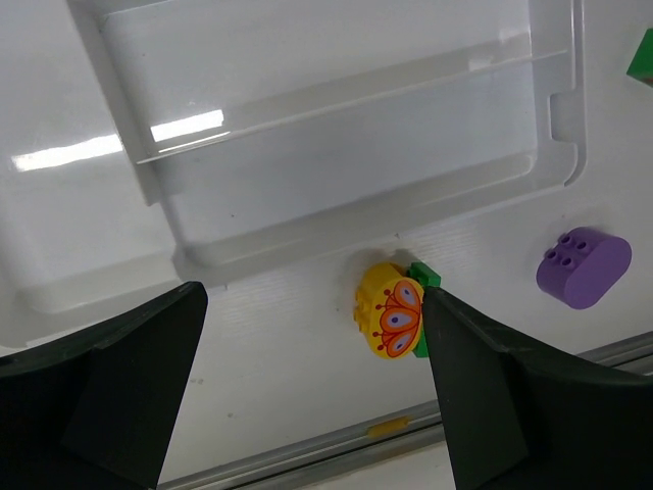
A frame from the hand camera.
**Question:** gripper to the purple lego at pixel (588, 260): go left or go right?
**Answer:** Right, no doubt.

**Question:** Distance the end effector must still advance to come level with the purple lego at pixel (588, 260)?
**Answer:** It's 9.9 cm.

